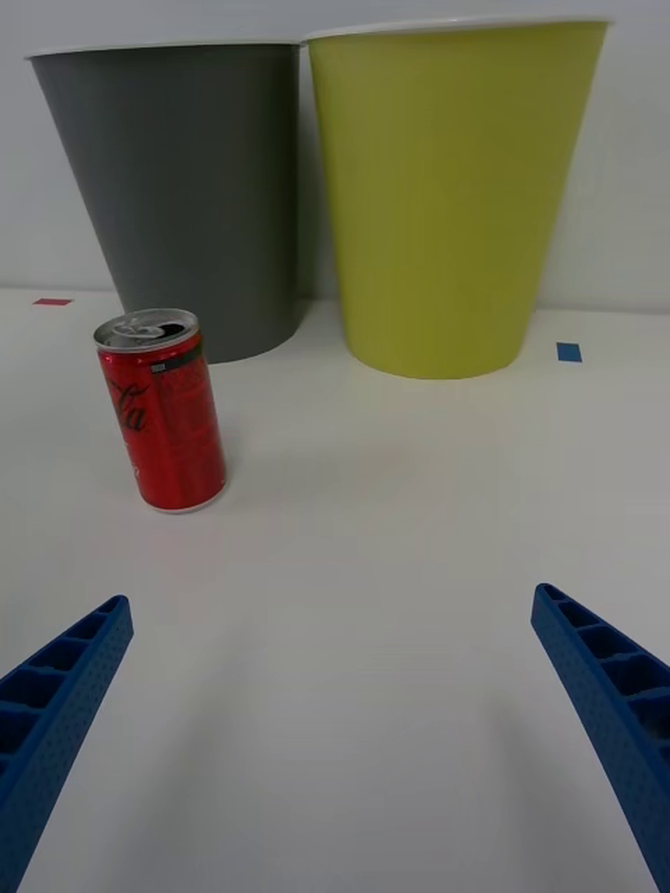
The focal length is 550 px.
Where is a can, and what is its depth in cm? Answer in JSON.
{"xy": [159, 385], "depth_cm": 26.4}
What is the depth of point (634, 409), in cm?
38.9
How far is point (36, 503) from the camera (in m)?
0.33
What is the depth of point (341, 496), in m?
0.32
